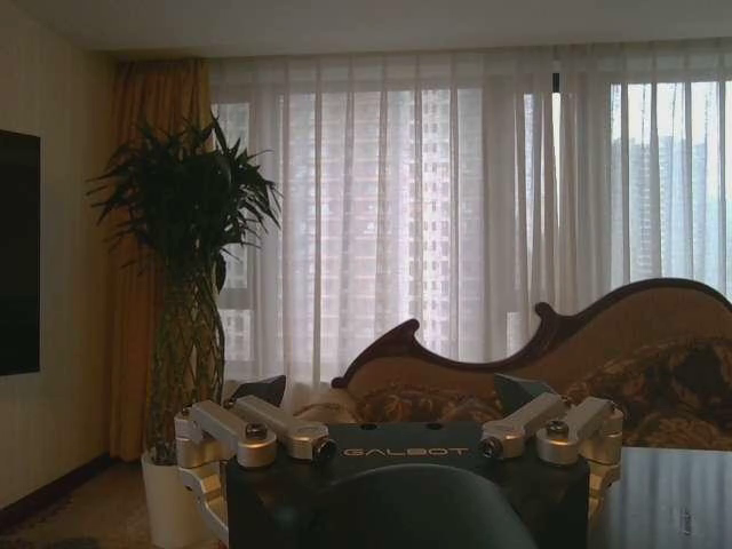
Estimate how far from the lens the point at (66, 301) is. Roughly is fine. 2.2 m
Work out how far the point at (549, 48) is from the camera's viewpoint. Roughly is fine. 2.5 m
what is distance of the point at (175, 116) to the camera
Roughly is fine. 2.5 m
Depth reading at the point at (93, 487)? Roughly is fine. 2.3 m
